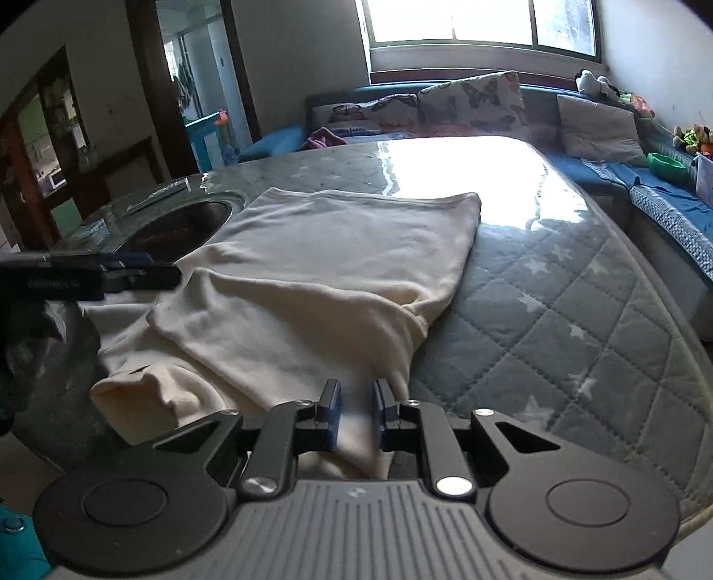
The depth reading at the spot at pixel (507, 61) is 1.84 m.
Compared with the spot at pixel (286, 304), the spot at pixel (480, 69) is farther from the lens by 1.56 m.
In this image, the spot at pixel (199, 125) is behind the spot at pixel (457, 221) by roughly 2.21 m.
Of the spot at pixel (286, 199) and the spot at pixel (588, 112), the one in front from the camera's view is the spot at pixel (286, 199).
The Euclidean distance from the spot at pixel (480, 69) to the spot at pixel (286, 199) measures 2.30 m.
